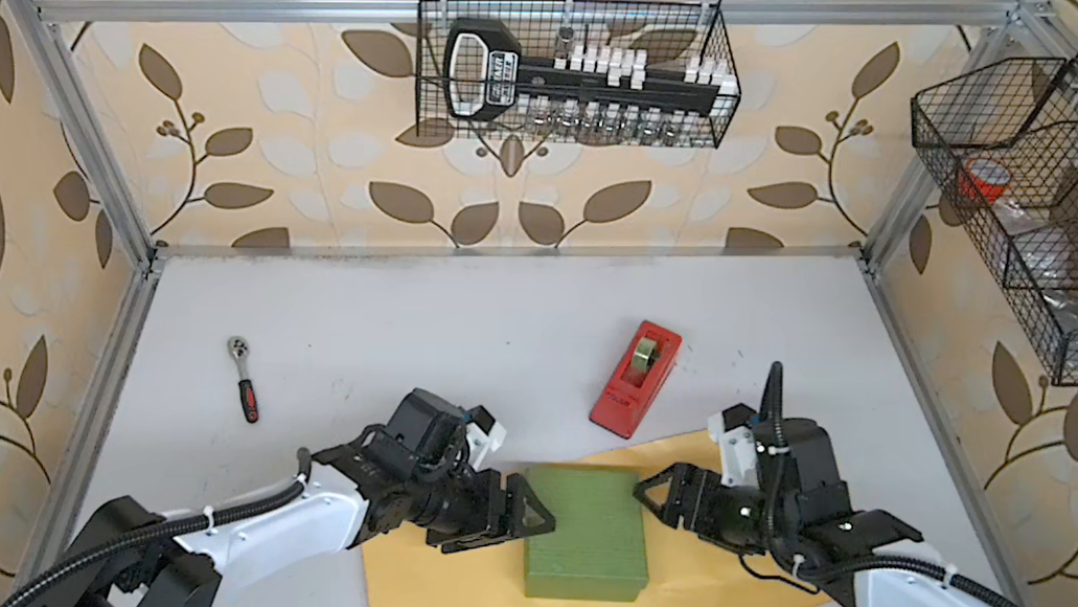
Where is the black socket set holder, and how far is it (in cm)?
(487, 72), 85.3 cm
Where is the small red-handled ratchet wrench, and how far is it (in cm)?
(238, 349), 109.1 cm
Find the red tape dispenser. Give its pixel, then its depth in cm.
(642, 369), 101.6 cm
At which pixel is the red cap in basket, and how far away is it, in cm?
(982, 178), 89.7 cm
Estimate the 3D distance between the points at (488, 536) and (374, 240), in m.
0.626
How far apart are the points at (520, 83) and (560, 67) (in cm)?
5.0
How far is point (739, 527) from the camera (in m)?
0.744
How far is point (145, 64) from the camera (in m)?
1.015
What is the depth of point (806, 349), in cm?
110.9
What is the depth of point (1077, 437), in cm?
88.0
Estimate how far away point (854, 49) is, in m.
0.991
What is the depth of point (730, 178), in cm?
115.2
